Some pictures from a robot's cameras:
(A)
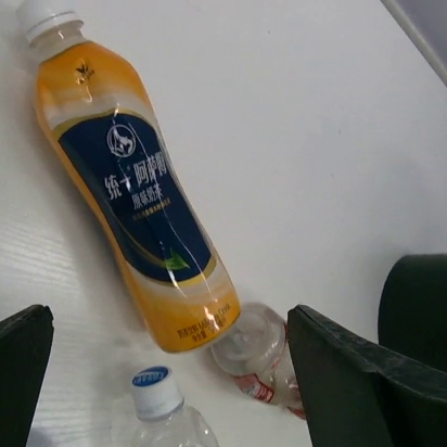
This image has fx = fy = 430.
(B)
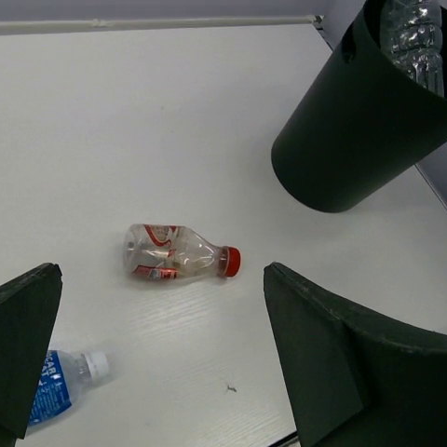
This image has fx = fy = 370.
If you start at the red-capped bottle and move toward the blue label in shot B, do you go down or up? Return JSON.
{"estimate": "down"}

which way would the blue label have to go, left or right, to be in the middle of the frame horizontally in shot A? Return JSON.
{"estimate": "right"}

